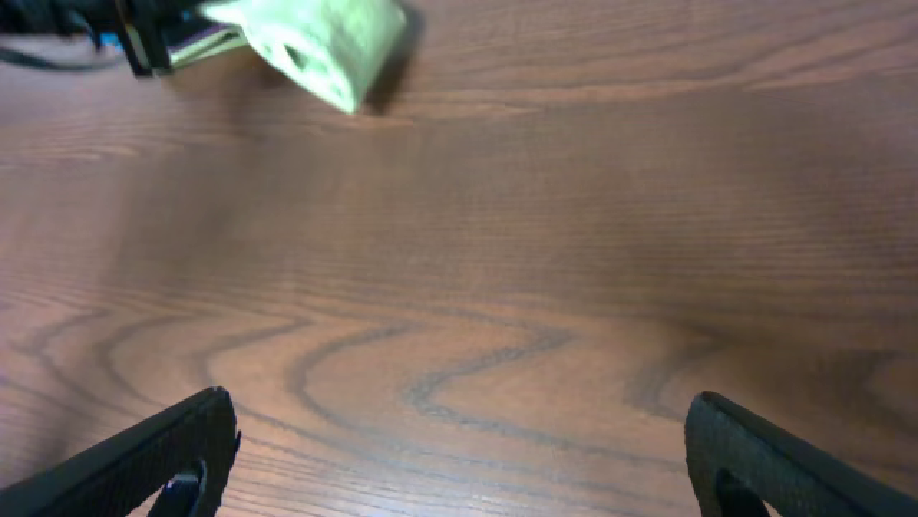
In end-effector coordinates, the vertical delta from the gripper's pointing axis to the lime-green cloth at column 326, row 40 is 2.9 inches up.
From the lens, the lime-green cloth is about 13.8 inches away.
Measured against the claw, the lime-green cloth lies left.
